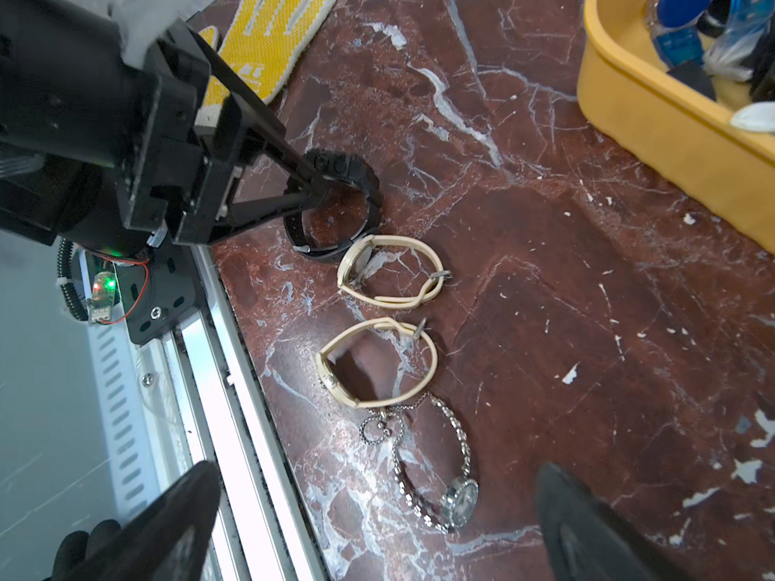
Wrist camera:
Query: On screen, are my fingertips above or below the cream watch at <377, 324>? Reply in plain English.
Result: In the picture, the fingertips are below the cream watch at <377, 324>.
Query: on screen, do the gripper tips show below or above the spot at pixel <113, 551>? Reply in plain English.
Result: The gripper tips appear above the spot at pixel <113, 551> in the 2D image.
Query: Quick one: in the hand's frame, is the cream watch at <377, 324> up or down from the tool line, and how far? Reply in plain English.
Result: You'd move 0.034 m down.
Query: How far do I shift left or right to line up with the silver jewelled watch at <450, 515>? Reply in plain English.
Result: Estimate: 0.042 m right.
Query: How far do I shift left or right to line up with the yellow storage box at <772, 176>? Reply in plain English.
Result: Estimate: 0.177 m right.
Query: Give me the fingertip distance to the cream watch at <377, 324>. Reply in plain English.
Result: Close to 0.130 m.
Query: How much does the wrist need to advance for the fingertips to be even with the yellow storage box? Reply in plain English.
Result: 0.094 m ahead.
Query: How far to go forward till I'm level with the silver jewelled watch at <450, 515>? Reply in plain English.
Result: 0.056 m from the fingertips.
